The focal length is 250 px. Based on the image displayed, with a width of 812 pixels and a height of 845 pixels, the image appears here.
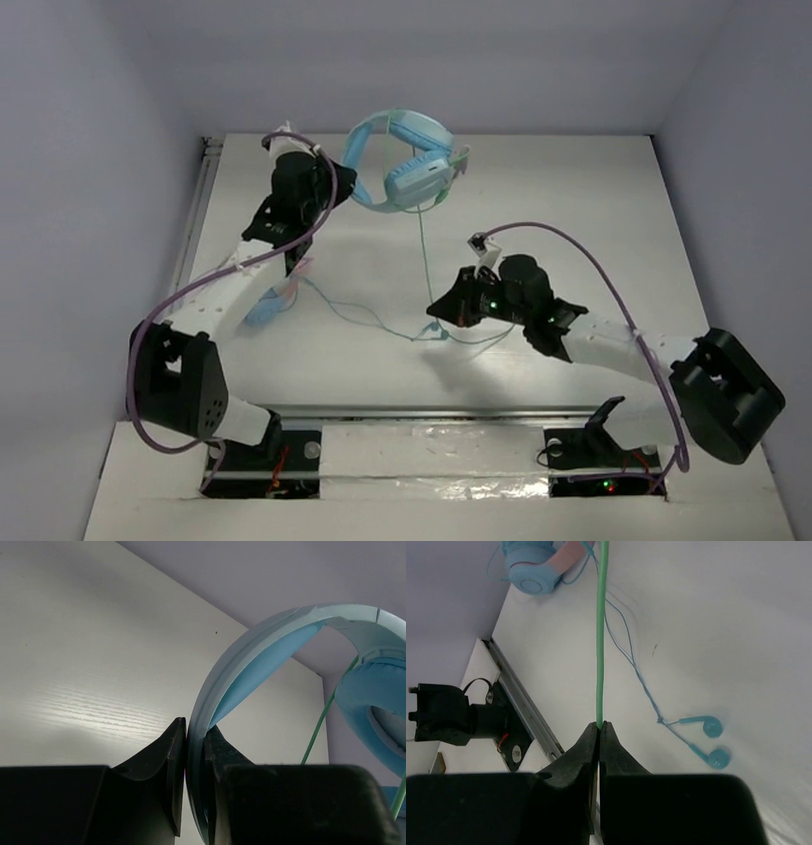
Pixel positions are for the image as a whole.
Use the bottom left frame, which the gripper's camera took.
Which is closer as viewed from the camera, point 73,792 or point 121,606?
point 73,792

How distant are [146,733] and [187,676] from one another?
0.443 feet

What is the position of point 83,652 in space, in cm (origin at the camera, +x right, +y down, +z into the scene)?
(-16.8, -6.1, 34.1)

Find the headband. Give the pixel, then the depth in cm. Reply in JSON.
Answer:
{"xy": [240, 674], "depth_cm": 12.7}

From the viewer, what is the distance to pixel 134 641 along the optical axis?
0.400 meters

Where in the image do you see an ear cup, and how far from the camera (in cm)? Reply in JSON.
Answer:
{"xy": [374, 705], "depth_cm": 16.7}

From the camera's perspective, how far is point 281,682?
678 millimetres

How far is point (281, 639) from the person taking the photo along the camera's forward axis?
0.419 ft

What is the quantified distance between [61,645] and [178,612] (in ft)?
0.733

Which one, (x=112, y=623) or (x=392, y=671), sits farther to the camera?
(x=112, y=623)

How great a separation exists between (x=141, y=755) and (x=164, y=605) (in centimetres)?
41.5

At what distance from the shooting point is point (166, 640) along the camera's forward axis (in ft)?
1.451

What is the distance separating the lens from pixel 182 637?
469 mm

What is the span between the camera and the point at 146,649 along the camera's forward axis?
41.1 centimetres

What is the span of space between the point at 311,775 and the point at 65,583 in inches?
16.17

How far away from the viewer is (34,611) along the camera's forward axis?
31.0 centimetres

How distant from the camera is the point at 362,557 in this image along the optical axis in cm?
42.1

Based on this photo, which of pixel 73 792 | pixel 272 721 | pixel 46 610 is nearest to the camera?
pixel 73 792

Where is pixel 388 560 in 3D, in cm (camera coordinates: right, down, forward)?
(31.6, -23.4, 42.3)
